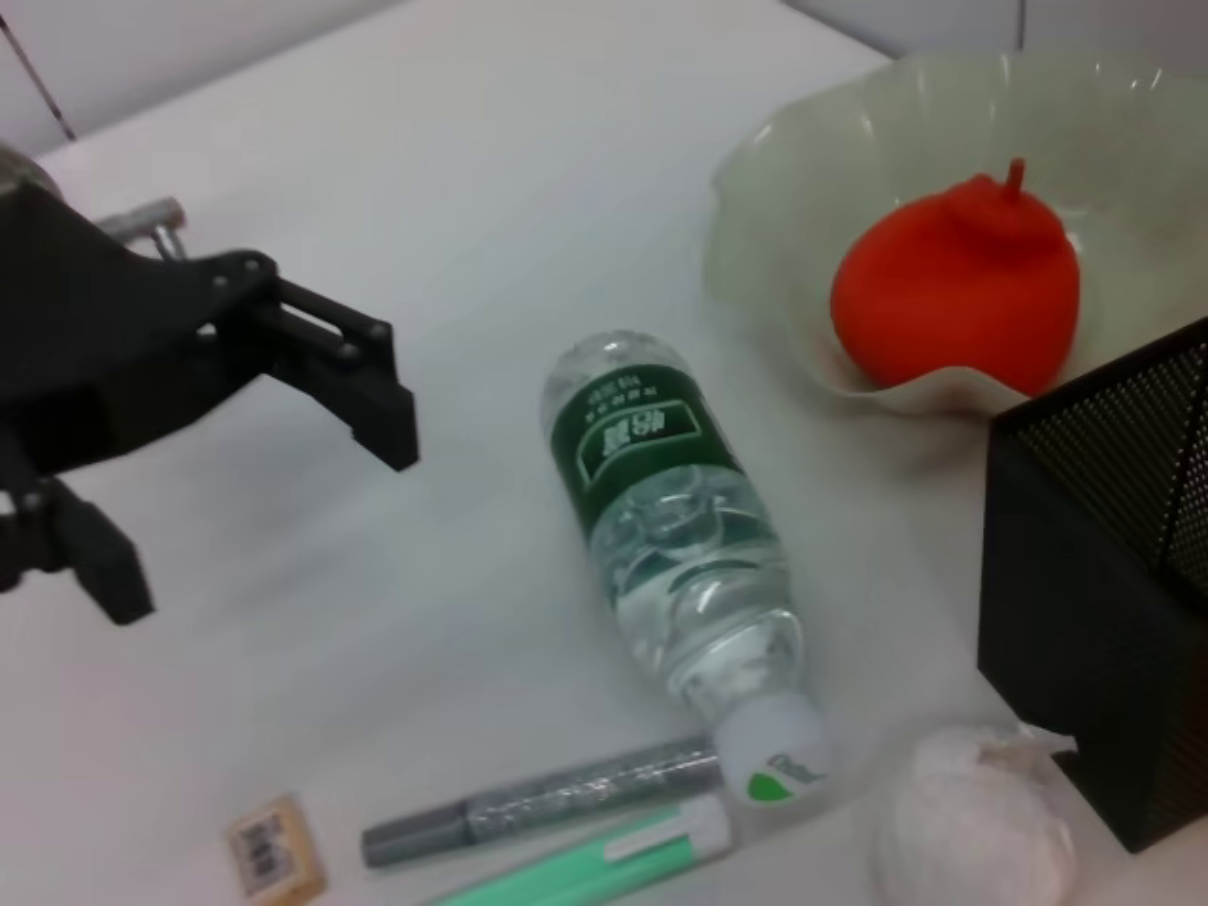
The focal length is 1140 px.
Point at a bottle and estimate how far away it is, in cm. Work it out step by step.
Position in the image: (680, 538)
Endpoints: (611, 608), (772, 530)
Size in pixels = sqrt((772 - 611)^2 + (608 - 530)^2) = 179 px
Actual size: about 5.5 cm
Depth = focal length * actual size / size in pixels = 1140 * 5.5 / 179 = 35.0 cm
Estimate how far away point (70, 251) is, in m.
0.334
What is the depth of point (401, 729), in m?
0.386
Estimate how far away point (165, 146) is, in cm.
71.0
